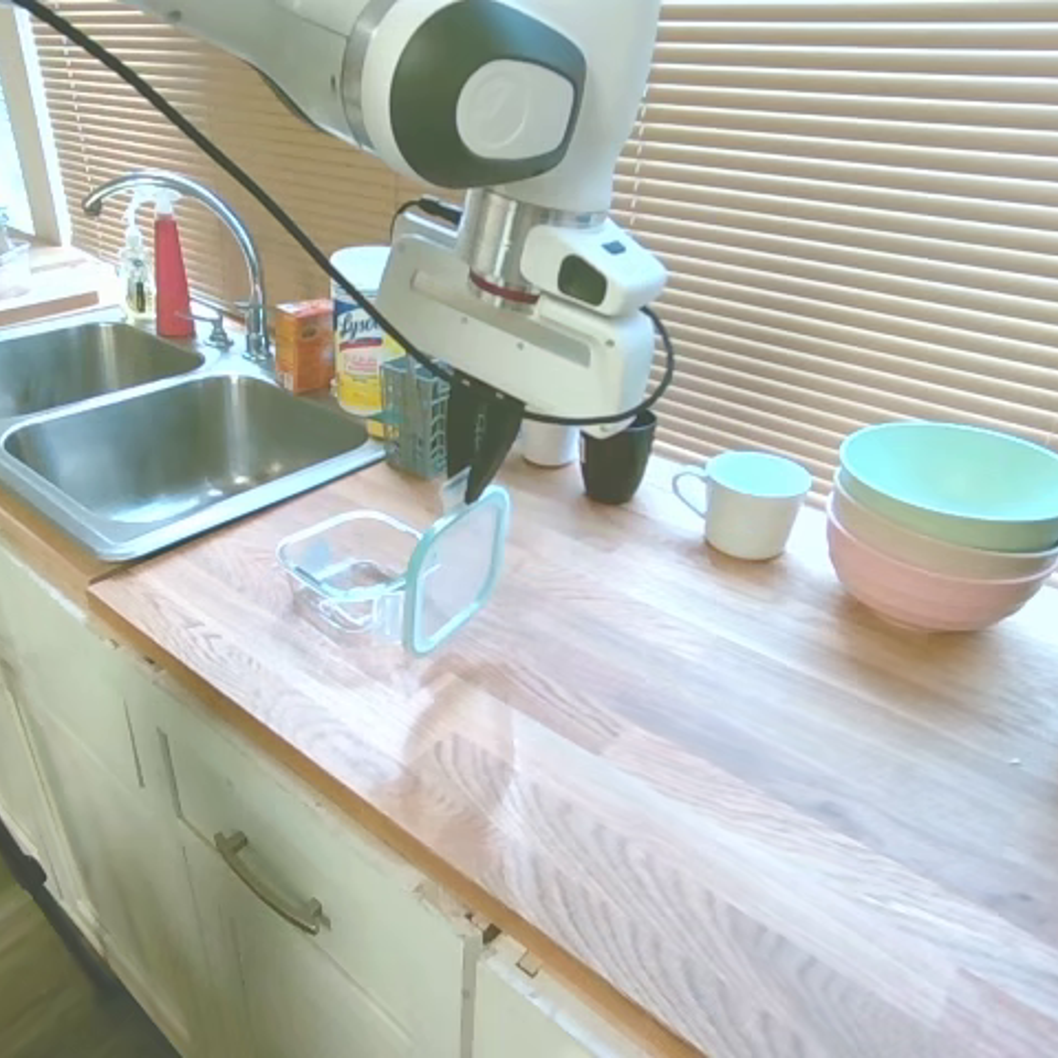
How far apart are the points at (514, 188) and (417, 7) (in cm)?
11.5
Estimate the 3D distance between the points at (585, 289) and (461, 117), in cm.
12.6
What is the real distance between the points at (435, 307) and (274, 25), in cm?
19.0
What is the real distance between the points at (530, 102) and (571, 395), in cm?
17.6
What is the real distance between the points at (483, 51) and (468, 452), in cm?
28.3
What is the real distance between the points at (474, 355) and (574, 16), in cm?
20.6
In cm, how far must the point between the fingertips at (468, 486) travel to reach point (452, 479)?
1.5
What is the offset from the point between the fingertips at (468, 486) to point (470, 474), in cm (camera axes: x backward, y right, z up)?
2.0, 0.1, 0.7
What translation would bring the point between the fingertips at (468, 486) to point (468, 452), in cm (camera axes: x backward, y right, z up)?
1.7, -0.1, 2.3
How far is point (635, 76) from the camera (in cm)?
45.9
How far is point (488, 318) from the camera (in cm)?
55.5
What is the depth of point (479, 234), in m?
0.507
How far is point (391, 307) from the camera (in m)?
0.601
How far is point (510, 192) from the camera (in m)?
0.493
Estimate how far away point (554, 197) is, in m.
0.481
